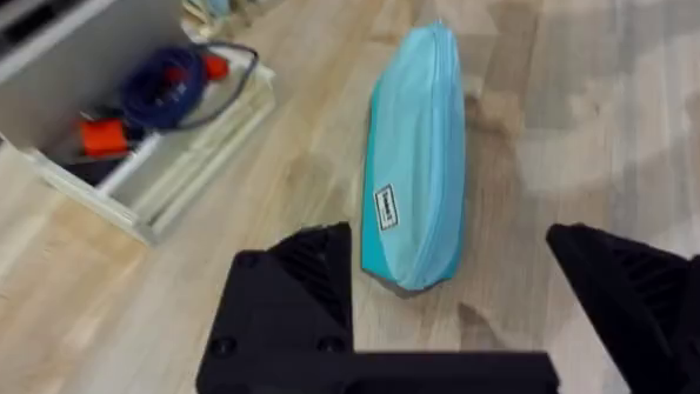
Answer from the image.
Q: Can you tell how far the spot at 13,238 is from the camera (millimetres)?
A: 352 millimetres from the camera.
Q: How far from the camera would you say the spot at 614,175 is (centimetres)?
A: 40.2 centimetres or so.
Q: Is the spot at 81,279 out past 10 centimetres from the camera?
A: Yes
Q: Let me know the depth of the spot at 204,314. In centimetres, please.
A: It's about 32.6 centimetres away.
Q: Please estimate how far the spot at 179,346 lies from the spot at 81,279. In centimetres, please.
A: That's roughly 9.8 centimetres.
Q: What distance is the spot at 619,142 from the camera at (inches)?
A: 16.6 inches or so.
